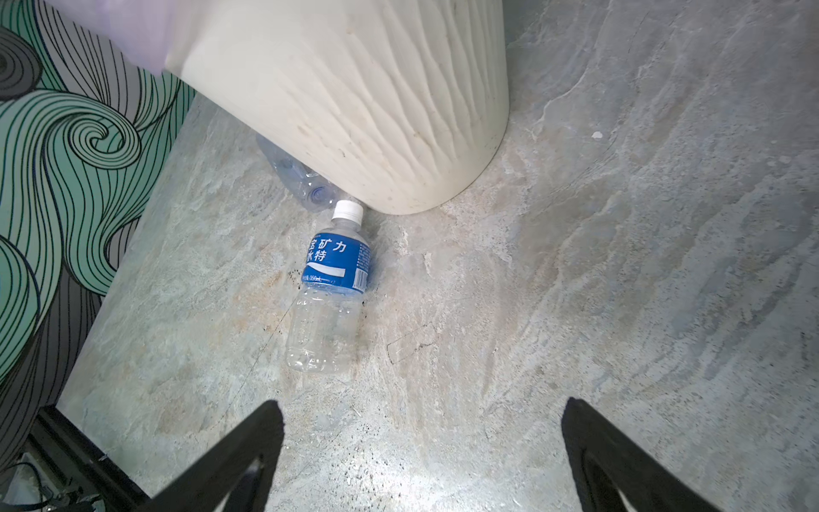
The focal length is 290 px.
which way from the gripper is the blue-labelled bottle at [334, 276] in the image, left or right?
left
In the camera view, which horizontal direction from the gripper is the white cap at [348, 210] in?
left
